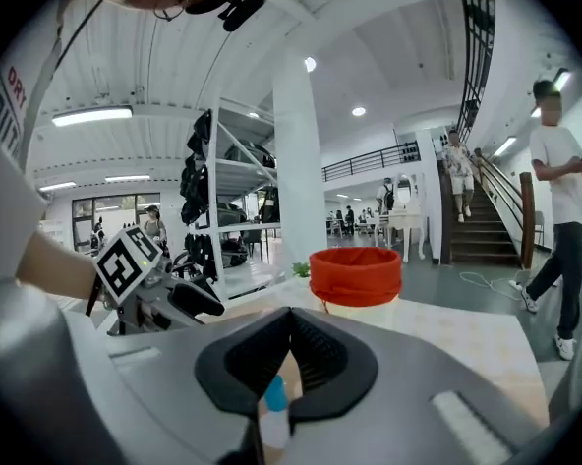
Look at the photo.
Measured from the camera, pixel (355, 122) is 5.5 m away.
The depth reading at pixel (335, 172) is 6.8 m.
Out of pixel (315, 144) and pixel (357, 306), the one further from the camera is pixel (315, 144).
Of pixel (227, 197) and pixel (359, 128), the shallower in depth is pixel (227, 197).
